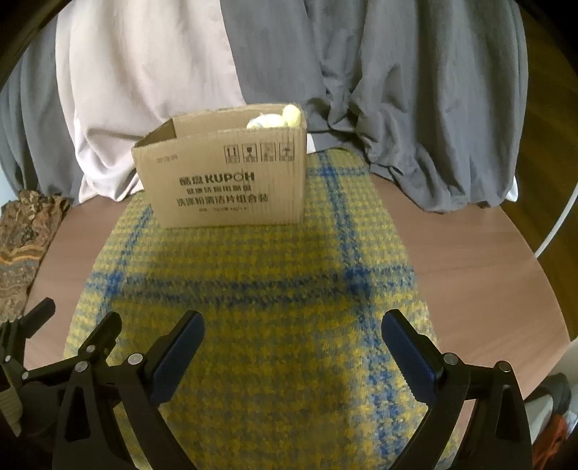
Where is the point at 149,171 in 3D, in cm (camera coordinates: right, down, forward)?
(-19.1, -10.3, 24.1)

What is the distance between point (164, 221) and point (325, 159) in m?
0.360

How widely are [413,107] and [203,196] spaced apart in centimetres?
47.3

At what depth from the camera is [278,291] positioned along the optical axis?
0.257 metres

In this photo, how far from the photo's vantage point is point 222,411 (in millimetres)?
164

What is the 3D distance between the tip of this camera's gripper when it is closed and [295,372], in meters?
0.106

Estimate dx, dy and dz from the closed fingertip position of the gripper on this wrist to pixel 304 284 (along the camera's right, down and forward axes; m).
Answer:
(0.014, 0.006, 0.134)

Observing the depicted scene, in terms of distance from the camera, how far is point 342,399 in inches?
6.81

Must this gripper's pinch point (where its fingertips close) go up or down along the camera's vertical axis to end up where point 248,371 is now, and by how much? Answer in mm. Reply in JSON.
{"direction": "down", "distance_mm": 84}

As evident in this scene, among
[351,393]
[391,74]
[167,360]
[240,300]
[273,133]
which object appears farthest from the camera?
[391,74]

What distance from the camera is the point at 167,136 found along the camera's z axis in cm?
30.5

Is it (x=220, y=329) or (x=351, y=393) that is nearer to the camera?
(x=351, y=393)

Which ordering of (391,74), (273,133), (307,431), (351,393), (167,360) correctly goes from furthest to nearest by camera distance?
1. (391,74)
2. (273,133)
3. (351,393)
4. (307,431)
5. (167,360)

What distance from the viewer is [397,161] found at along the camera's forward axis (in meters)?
0.396

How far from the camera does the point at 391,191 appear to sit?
1.344 ft

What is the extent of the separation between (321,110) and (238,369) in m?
0.484

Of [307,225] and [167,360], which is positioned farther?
[307,225]

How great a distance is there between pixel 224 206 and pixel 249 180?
56 mm

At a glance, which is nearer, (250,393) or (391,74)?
(250,393)

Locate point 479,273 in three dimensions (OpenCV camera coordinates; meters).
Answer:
(0.309, 0.040, 0.272)

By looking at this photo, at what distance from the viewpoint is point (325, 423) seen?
0.158m

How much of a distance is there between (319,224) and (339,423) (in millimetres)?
265

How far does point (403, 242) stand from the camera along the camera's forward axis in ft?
1.037

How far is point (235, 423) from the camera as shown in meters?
0.157

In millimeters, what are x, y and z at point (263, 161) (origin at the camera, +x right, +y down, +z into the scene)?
(-33, -101, 245)

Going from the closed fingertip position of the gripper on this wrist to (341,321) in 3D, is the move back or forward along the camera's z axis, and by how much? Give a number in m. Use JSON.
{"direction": "forward", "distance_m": 0.100}

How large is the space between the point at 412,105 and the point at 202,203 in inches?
18.91
